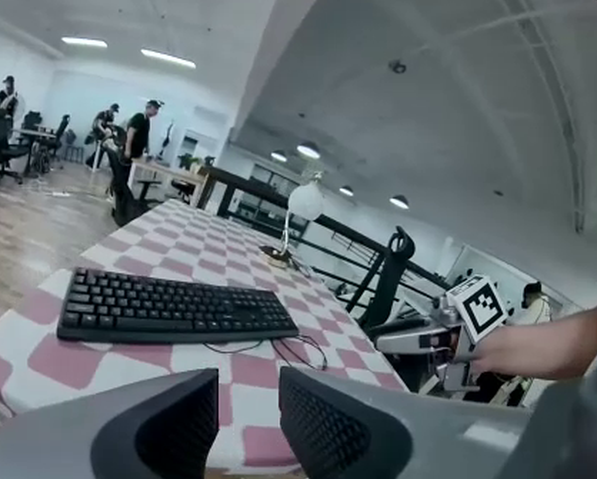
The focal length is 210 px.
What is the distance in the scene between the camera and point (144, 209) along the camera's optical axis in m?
1.591

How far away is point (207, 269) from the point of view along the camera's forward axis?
1.790ft

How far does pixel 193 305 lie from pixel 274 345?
180 millimetres

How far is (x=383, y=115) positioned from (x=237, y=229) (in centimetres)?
401.1

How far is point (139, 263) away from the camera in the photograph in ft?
1.311

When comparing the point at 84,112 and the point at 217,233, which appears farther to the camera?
the point at 84,112

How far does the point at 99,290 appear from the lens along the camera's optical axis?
0.234 meters

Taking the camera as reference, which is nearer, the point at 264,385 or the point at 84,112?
the point at 264,385

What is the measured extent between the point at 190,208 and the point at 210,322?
94.5 centimetres

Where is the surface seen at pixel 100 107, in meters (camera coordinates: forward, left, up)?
(3.582, 4.654, 3.465)

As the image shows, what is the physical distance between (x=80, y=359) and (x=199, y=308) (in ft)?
0.671

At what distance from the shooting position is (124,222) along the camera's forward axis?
139.5 cm

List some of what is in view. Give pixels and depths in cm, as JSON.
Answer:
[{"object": "keyboard", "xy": [173, 306], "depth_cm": 30.4}]

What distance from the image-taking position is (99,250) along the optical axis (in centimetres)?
35.5

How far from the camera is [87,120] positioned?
3.491 metres

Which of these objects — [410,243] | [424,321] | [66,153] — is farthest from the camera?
[66,153]

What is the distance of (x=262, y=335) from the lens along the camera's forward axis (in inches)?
15.12

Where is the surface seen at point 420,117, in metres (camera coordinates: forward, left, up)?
(3.390, -2.141, 2.076)
